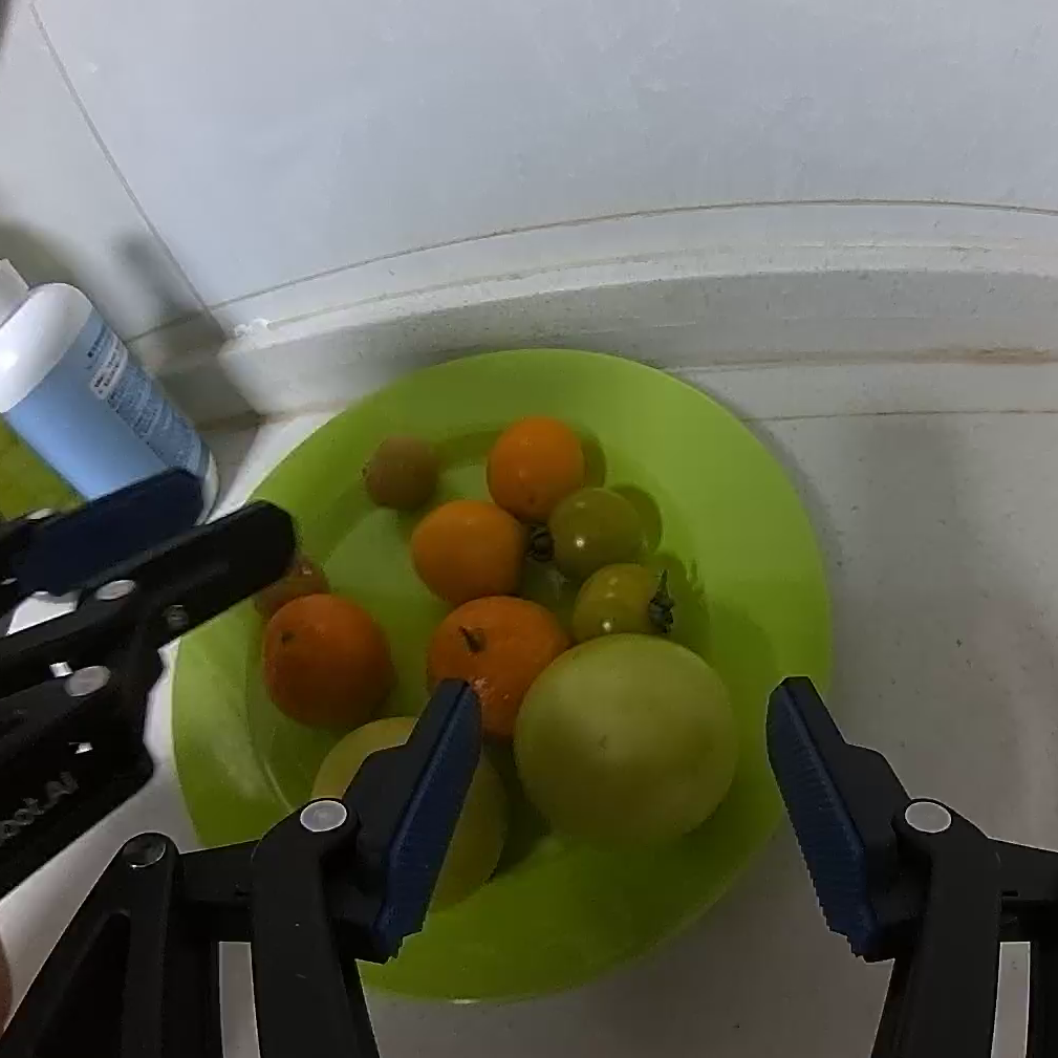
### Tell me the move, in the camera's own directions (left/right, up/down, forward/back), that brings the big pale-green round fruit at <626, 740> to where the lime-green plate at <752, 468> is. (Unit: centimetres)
Right 3.9 cm, then up 5.7 cm, then forward 7.6 cm

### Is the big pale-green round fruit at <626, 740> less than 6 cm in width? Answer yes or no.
Yes

